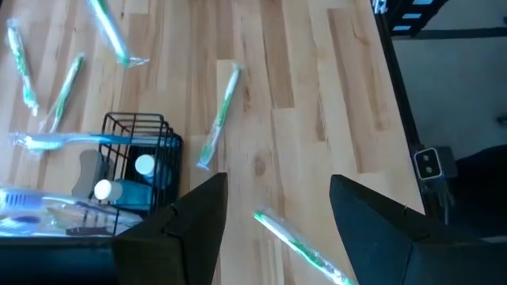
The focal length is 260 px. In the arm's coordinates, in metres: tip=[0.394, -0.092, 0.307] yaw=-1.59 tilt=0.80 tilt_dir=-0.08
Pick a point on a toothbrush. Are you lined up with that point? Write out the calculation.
Toothbrush: at (211, 139)
Where the gripper would land if lowered vertically: (250, 244)
Error right in the image ~ -0.065 m
Error up in the image ~ 0.156 m
Image right, in the arm's axes = (cos(yaw), sin(yaw)) = (cos(-1.59), sin(-1.59)) = (-0.019, -1.000)
Image up, in the arm's axes = (-sin(yaw), cos(yaw)) = (1.000, -0.019)
Move = error right * image right + error up * image up = -0.065 * (-0.019, -1.000) + 0.156 * (1.000, -0.019) = (0.157, 0.062) m
Target = tip + move = (0.394, -0.092) + (0.157, 0.062) = (0.551, -0.030) m
Distance to move = sqrt(0.157**2 + 0.062**2) = 0.169 m
Lined up (within 0.02 m)? 0.169 >= 0.02, so no
